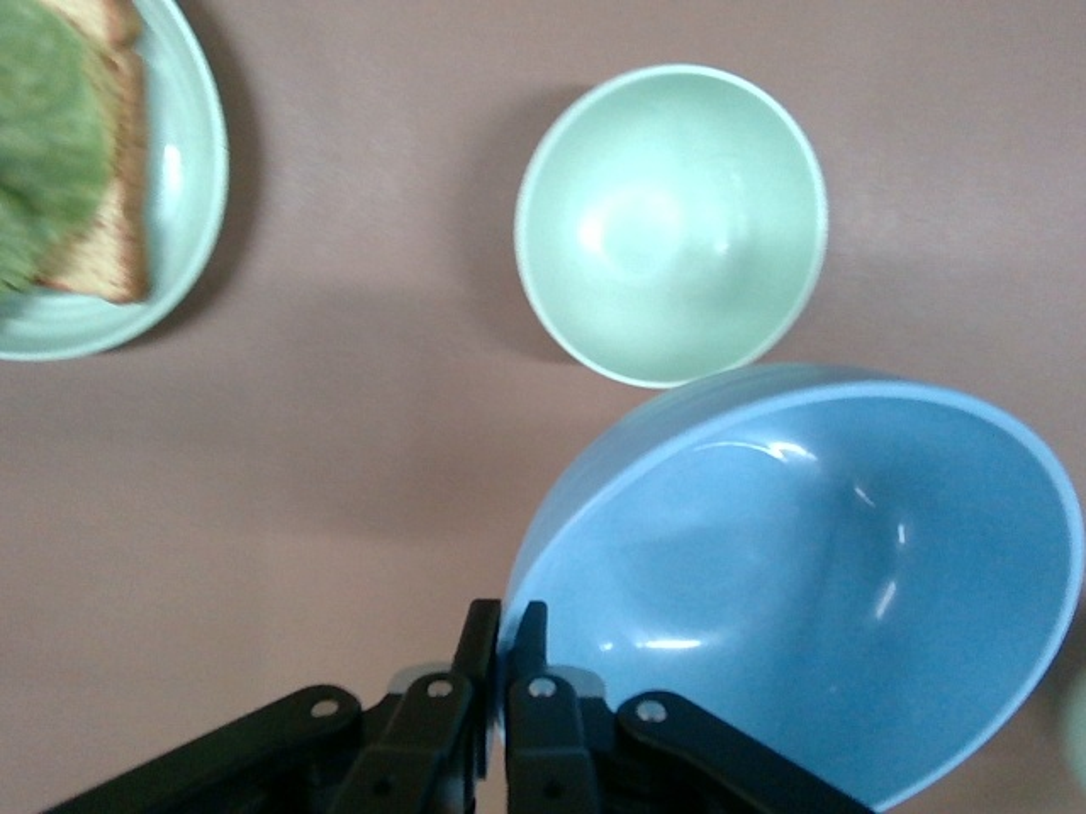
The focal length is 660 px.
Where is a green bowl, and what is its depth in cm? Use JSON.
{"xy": [672, 219], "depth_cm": 32.4}
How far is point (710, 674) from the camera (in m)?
0.20
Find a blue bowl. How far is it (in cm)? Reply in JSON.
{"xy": [832, 555], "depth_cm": 19.6}
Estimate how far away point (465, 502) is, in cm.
37.0
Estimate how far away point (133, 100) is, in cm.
28.3
